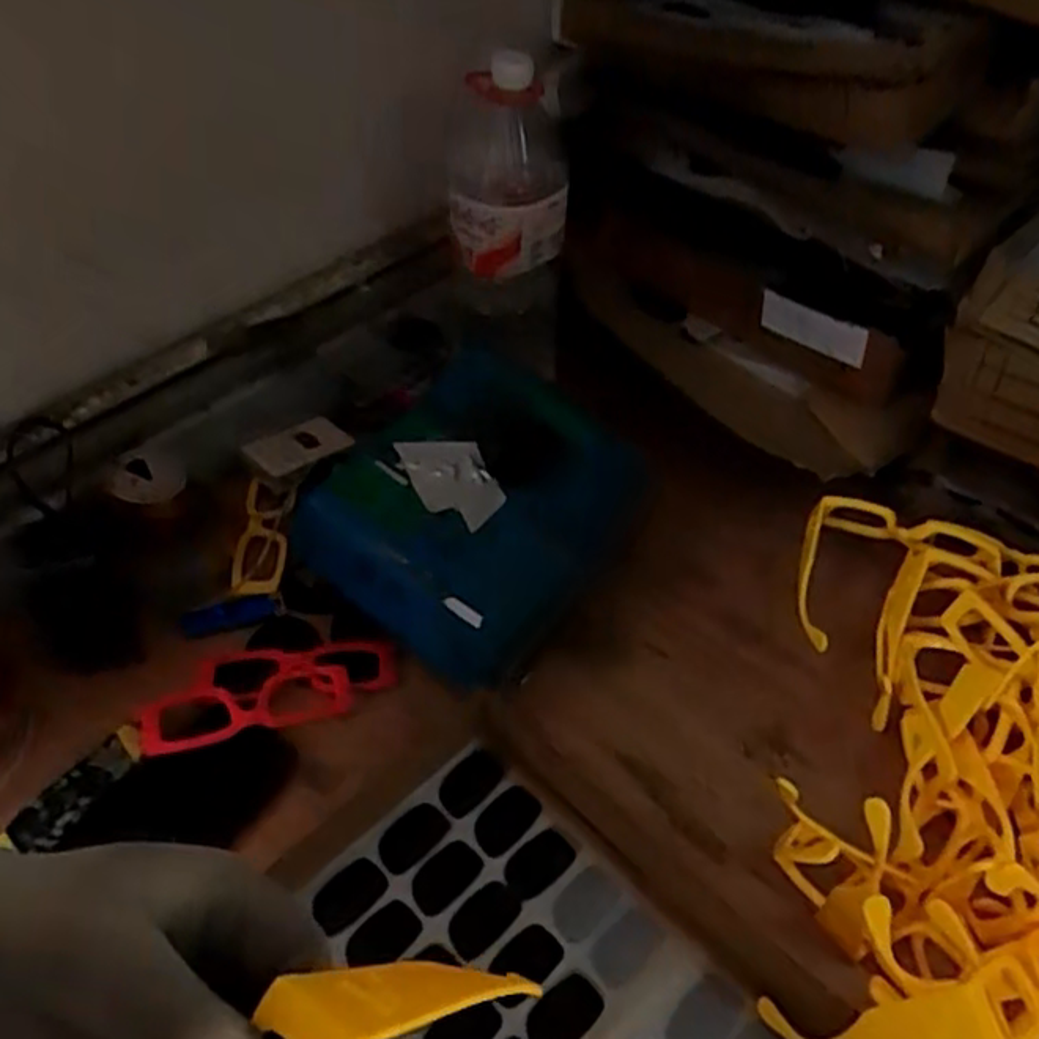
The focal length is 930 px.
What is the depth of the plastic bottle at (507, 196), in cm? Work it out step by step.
Opposite edges: (507, 48), (507, 311)
Actual size ~ 22.1 cm
Size in pixels = 311 - 48 = 263 px
Depth = focal length * actual size / size in pixels = 930 * 22.1 / 263 = 78.1 cm
